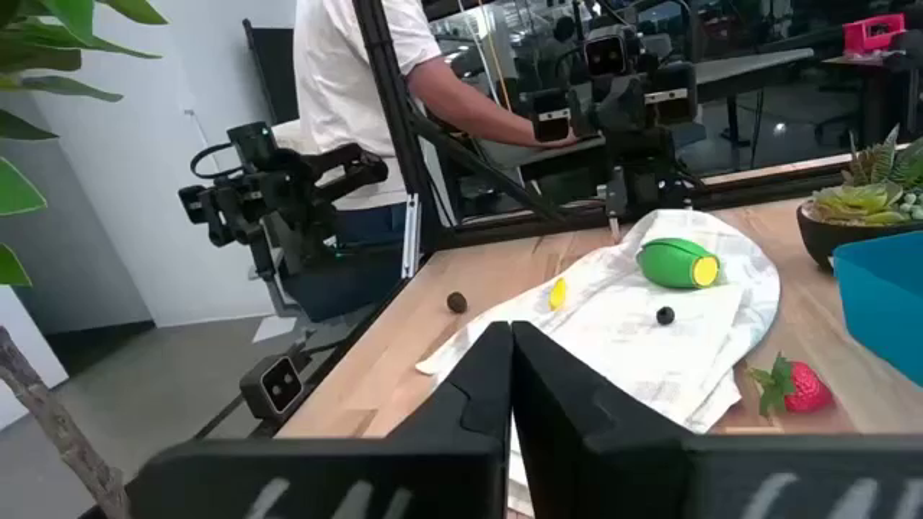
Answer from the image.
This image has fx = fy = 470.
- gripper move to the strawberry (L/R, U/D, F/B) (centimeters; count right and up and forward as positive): (19.6, -12.7, 15.2)
